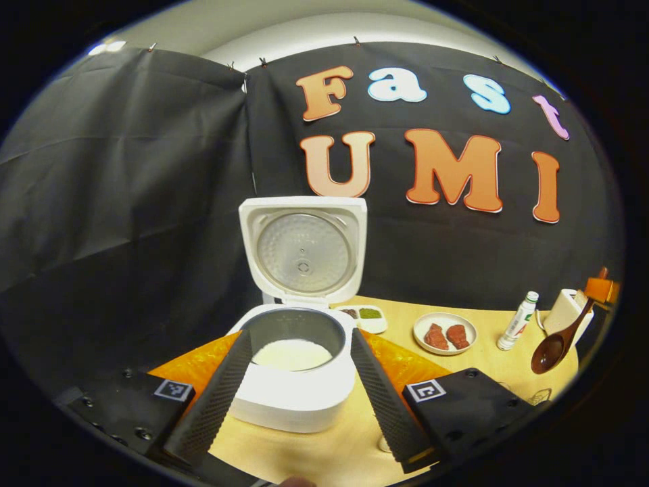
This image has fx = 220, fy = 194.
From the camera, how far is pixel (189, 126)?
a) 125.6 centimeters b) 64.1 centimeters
b
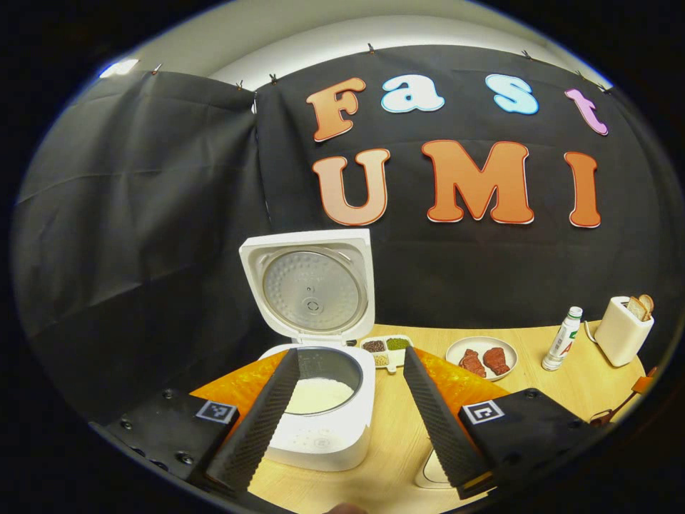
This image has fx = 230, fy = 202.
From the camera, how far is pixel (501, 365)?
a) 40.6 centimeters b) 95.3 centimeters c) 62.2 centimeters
a
